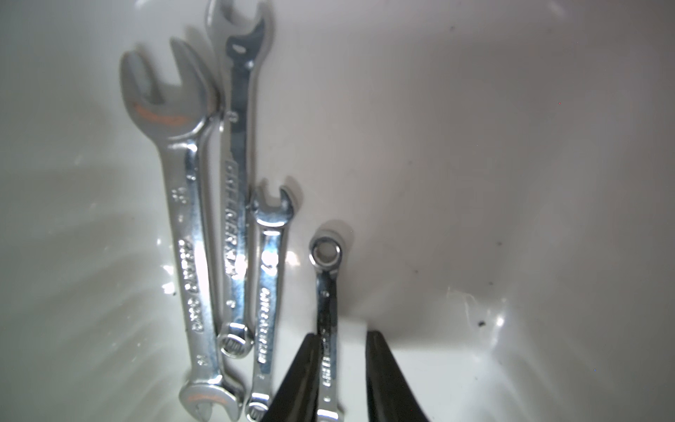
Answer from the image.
Prompt: Find: distance between gripper tips and the smallest wrench seen at x=326, y=292. Round it.
Response: 3 cm.

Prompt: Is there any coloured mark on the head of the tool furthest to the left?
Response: Yes, there is an orange mark across its upper head.

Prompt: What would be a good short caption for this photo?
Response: Four silver wrenches in a white container

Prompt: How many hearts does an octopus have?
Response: An octopus has three hearts.

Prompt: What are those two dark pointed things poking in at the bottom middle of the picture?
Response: The gripper's fingers

